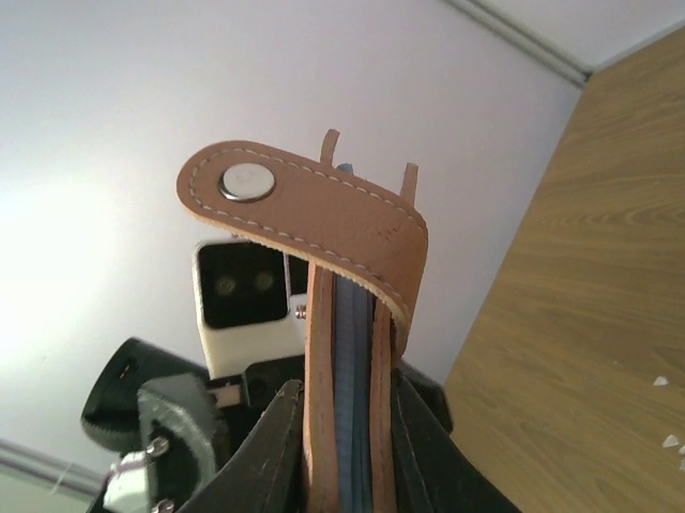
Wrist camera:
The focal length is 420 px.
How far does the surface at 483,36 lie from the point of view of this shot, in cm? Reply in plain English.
Along the camera's viewing axis, the surface at 483,36 is 74.2 cm out.
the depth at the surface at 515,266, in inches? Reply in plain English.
The surface at 515,266 appears at a camera distance of 26.4 in.
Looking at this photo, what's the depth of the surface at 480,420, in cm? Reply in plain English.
In camera coordinates, the surface at 480,420 has a depth of 57.5 cm.
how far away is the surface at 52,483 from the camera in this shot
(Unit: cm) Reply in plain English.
Seen from the camera, the surface at 52,483 lies at a depth of 66.9 cm.
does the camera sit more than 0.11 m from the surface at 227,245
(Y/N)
Y
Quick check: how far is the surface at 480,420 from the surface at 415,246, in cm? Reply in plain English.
Taking depth into account, the surface at 480,420 and the surface at 415,246 are 57.1 cm apart.
